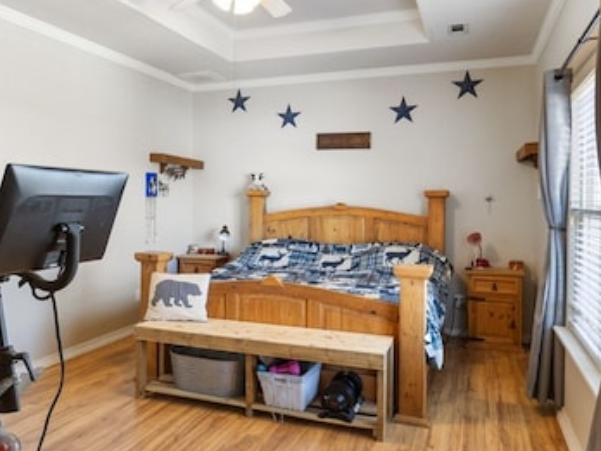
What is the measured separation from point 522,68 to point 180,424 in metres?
4.23

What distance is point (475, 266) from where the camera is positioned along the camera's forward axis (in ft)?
17.2

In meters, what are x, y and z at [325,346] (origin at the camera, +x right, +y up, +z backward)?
(0.12, -0.66, -3.11)

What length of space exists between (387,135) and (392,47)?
3.31 feet

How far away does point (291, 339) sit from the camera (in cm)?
322

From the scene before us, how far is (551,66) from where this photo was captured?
4.17 m

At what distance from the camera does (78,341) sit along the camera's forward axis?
430 cm

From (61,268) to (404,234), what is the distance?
4.29 meters

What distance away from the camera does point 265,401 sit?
10.7 ft

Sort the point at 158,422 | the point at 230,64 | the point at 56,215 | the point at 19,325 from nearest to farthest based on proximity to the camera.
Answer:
the point at 56,215
the point at 158,422
the point at 19,325
the point at 230,64

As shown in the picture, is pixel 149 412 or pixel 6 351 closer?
pixel 6 351

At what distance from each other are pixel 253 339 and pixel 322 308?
0.53 m

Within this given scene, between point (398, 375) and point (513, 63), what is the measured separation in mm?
3282

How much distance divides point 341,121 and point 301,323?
274 centimetres

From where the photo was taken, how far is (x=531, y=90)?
5.22 metres

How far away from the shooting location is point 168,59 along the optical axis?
4.91 meters

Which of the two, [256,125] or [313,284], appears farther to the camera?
[256,125]

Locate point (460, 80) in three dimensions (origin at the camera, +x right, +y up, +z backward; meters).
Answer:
(1.46, 1.36, -5.41)

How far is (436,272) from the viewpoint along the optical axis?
4.62 meters

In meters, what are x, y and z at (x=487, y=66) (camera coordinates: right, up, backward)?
(1.68, 1.46, -5.33)

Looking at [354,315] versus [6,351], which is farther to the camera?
[354,315]

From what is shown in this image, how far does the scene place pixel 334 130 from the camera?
5.72m

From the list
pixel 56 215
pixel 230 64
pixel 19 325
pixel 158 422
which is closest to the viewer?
pixel 56 215
